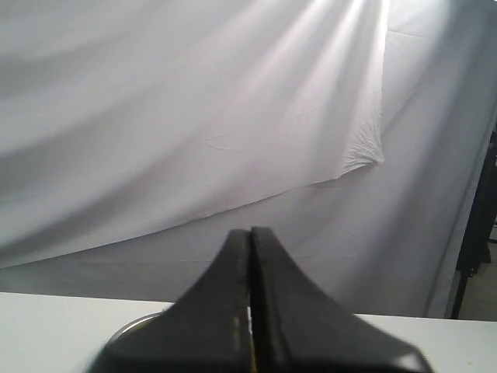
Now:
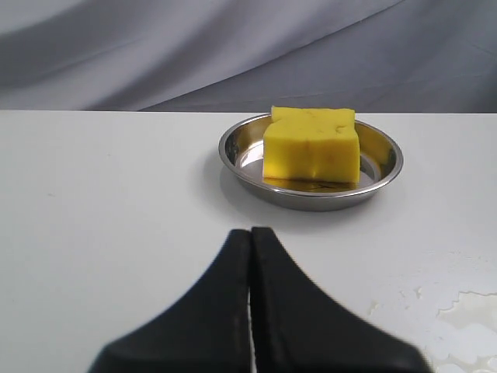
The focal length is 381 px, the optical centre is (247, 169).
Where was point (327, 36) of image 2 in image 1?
[225, 211]
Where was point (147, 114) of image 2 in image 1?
[27, 299]
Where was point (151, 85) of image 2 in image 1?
[41, 240]
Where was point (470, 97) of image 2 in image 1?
[344, 275]
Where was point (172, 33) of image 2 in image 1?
[76, 193]
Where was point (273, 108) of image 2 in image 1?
hidden
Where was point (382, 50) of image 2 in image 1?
[272, 229]
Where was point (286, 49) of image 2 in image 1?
[187, 218]
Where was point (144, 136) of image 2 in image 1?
[17, 332]
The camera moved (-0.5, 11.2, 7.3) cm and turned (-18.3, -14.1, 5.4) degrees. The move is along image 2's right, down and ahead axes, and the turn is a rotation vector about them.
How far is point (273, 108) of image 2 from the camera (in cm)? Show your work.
Match in image 1: hidden, so can't triangulate
Estimated depth ≈ 53.5 cm
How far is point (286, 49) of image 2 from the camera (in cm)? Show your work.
Match in image 1: (187, 218)
Lens distortion: small
Without the rotation = (187, 218) rotated by (18.3, 14.1, -5.4) degrees = (281, 96)
Disparity in y = 96 − 49 = 47 px
Pixels from centre = 96 − 169 = -73 px
Depth = (focal length × move down − pixels from centre × move ahead) / disparity = (381 × 11.2 − (-73) × 7.3) / 47 = (4267.2 − (-532.9)) / 47 = 4800.1 / 47 = 102.1 cm
